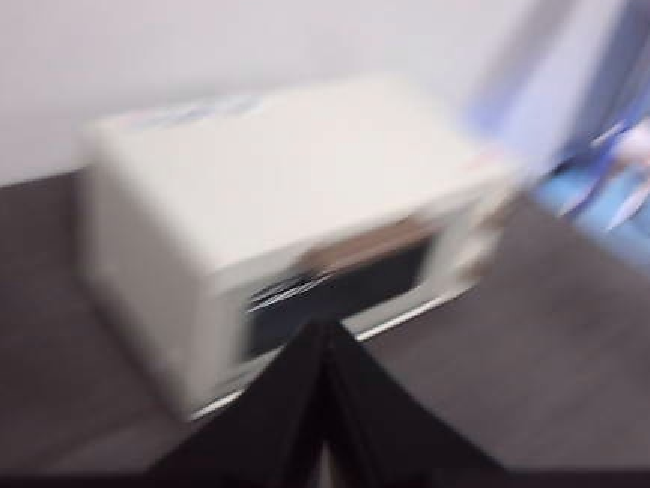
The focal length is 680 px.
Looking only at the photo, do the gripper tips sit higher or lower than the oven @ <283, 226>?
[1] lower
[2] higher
[1]
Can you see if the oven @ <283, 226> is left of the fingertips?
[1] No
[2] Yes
[2]
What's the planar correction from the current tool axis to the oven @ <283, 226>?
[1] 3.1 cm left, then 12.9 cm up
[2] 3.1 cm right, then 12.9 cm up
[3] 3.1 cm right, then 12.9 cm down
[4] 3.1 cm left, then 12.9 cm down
[4]
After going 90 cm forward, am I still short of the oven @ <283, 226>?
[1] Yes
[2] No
[2]
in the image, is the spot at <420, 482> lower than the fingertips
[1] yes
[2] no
[1]
